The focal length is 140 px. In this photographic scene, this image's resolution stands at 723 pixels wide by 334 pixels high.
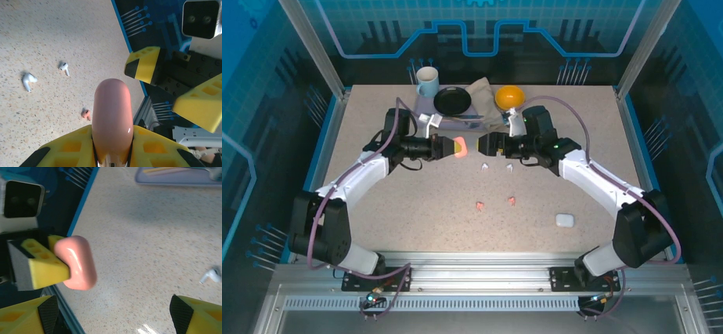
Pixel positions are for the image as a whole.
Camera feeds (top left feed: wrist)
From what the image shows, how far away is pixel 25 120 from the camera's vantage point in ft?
0.754

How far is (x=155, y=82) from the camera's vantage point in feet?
0.715

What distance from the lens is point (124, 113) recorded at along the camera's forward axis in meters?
0.064

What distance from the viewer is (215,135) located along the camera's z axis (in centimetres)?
40.3

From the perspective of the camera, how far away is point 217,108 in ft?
0.340

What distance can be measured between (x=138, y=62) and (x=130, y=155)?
0.434 feet

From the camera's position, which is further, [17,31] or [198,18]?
[17,31]

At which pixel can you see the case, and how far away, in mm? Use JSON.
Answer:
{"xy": [111, 118], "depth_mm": 61}

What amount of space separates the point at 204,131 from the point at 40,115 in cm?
47.0

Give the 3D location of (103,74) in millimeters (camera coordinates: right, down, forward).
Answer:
(-25, -28, 458)

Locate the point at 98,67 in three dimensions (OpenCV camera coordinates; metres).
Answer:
(-0.040, -0.052, 0.444)

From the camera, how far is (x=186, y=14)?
16.1 centimetres

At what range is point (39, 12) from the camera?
0.300m

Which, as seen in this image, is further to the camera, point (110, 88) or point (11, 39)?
point (11, 39)

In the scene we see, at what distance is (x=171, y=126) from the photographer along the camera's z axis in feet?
1.569

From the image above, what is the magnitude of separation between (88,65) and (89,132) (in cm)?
34.3

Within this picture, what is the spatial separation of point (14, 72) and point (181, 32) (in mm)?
674

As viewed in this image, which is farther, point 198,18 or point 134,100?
point 134,100
